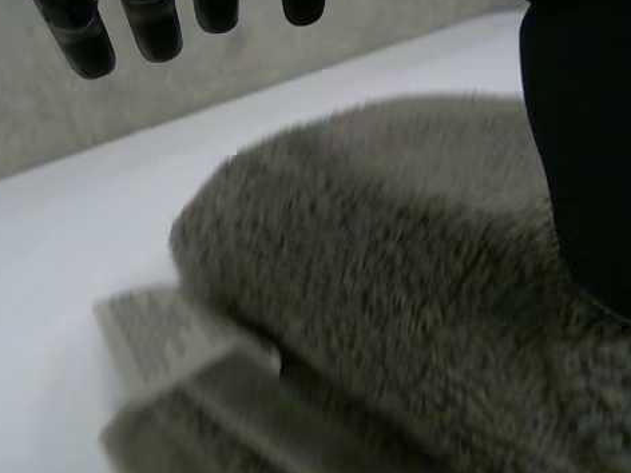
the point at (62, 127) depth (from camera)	58.4 centimeters
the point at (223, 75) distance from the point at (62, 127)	19.9 centimeters
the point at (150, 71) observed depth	61.1 centimeters
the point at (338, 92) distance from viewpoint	62.1 centimeters
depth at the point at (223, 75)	65.5 centimeters
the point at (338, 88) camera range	63.6 centimeters
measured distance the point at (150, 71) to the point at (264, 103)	13.7 centimeters
